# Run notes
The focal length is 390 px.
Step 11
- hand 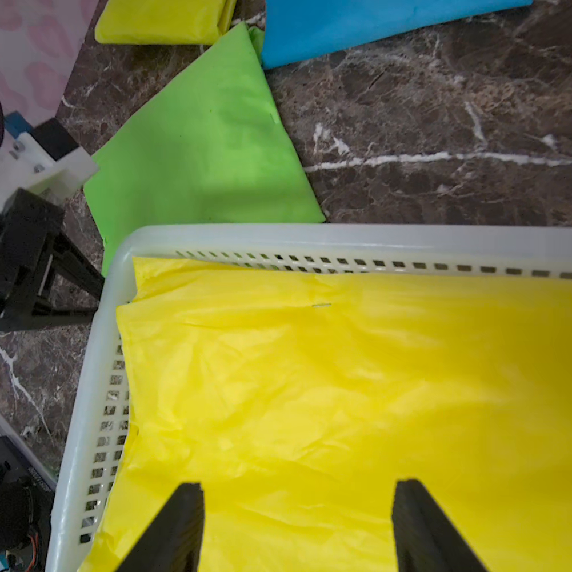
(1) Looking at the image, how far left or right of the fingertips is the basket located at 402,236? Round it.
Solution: right by 5 centimeters
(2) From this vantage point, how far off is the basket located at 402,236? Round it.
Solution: 19 centimeters
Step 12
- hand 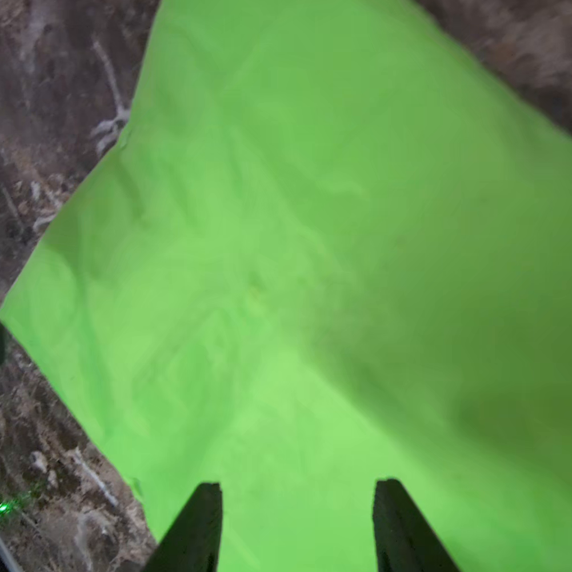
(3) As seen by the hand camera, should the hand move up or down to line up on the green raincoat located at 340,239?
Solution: up
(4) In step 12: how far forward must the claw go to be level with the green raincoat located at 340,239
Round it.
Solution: 7 centimeters
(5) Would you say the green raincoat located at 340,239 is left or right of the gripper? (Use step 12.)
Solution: right
